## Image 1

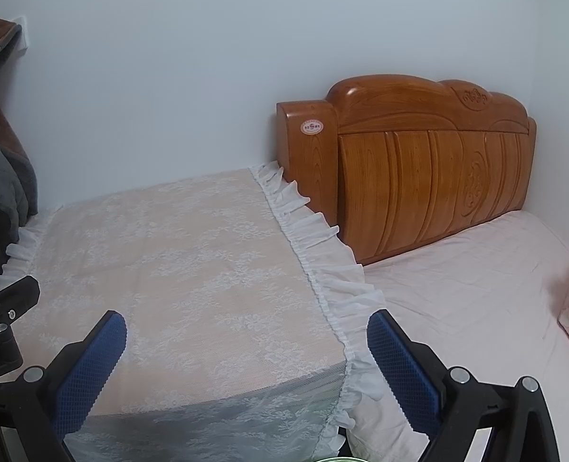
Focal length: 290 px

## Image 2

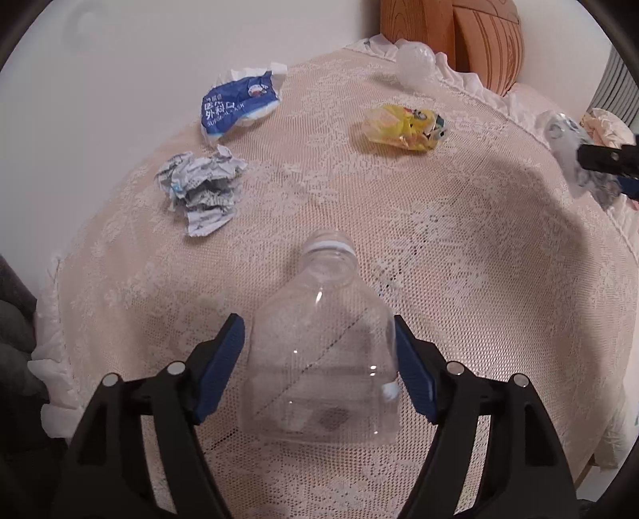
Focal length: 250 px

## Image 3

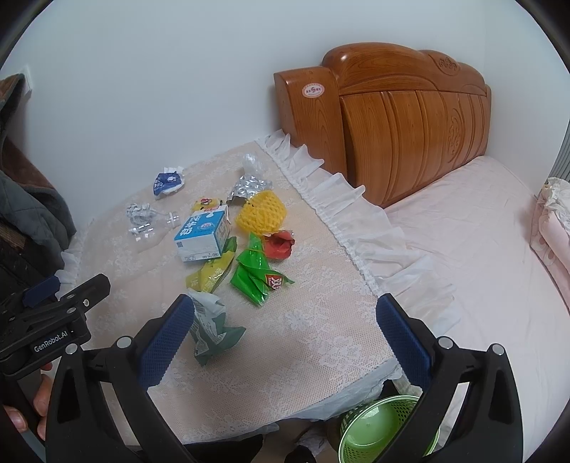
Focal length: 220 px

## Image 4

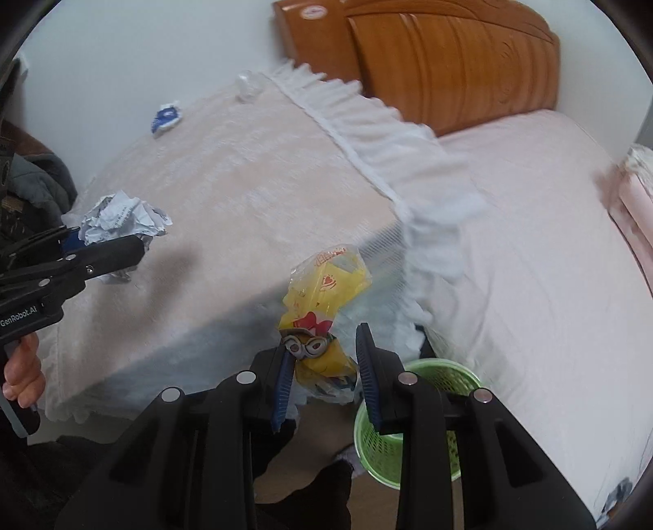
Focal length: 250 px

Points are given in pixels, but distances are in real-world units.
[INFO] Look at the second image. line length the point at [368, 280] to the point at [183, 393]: 11.5 centimeters
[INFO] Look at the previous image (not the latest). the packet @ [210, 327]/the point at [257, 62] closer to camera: the packet @ [210, 327]
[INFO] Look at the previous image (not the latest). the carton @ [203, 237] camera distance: 27.5 centimeters
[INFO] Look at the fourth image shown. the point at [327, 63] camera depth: 42.3 centimeters
